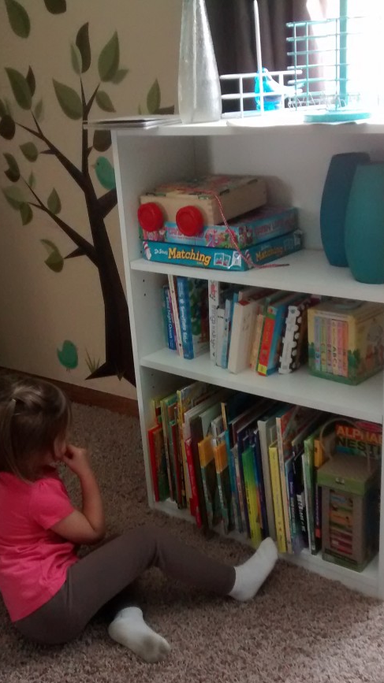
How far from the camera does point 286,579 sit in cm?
149

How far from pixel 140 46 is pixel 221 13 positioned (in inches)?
13.2

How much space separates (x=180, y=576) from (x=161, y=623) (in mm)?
106

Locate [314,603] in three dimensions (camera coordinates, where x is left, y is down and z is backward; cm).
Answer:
(-26, 55, -140)

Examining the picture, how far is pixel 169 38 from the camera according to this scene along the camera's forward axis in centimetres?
185

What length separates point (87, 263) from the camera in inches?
89.9

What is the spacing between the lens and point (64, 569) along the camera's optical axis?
1340mm

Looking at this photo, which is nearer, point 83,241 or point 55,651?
point 55,651

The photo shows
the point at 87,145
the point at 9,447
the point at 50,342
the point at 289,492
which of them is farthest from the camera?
the point at 50,342

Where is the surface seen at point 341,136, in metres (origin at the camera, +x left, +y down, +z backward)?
(-0.33, -0.45, -1.50)

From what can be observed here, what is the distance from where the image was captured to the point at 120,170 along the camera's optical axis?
1571mm

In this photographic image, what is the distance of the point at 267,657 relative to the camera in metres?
1.28

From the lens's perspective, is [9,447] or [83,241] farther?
[83,241]

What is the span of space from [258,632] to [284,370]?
0.56 metres

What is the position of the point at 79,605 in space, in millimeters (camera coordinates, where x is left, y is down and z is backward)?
(219, 514, -1304)

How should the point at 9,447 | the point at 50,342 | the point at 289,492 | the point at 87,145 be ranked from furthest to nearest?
the point at 50,342, the point at 87,145, the point at 289,492, the point at 9,447

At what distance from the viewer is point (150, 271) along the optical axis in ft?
5.28

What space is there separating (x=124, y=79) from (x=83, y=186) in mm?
361

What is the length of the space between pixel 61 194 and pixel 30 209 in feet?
0.60

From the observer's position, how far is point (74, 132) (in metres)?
2.13

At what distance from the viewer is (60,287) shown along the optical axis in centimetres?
241

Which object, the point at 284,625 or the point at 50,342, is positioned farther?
the point at 50,342

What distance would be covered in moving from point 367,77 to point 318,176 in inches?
9.0
